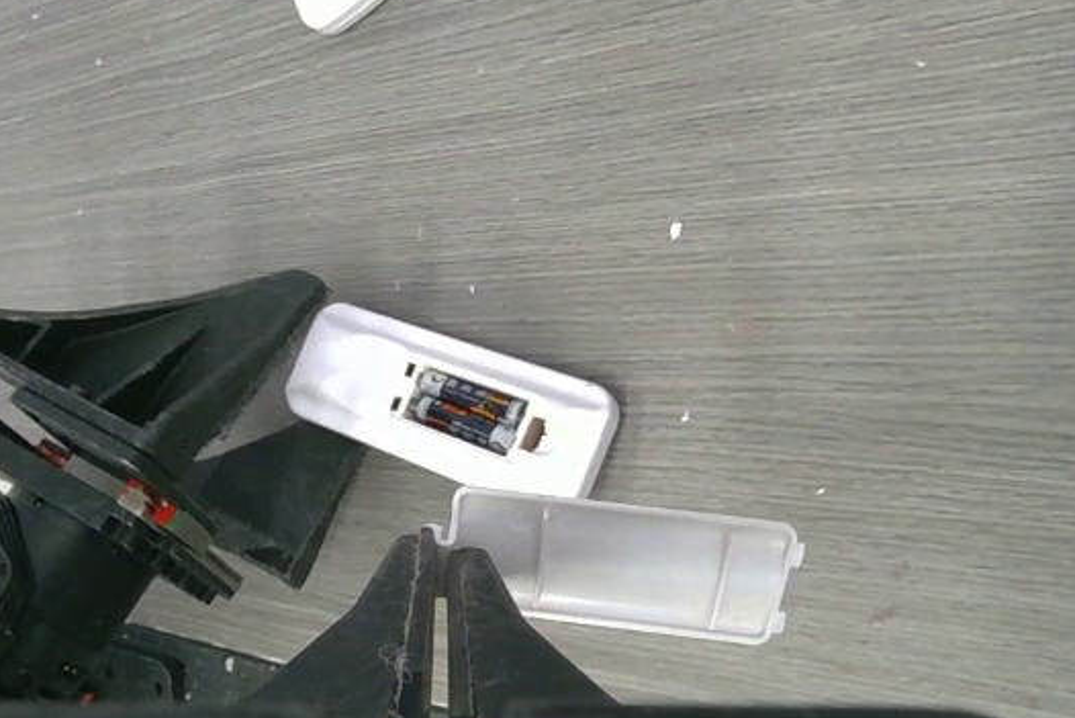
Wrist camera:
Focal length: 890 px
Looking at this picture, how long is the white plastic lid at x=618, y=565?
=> Looks like 5.5 cm.
